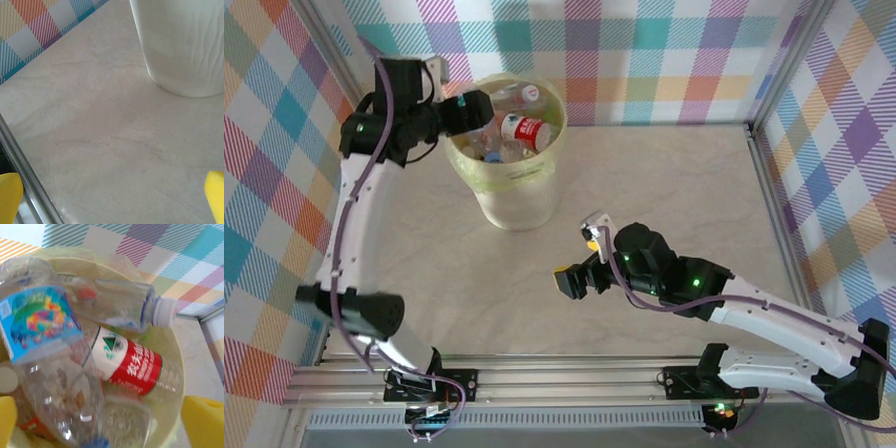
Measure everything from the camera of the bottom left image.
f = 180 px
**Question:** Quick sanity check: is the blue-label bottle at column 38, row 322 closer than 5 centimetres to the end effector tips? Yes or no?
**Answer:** No.

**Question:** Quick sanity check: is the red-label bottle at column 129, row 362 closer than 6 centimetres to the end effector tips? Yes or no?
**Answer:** No.

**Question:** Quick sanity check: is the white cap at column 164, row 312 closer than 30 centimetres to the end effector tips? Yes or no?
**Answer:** Yes.

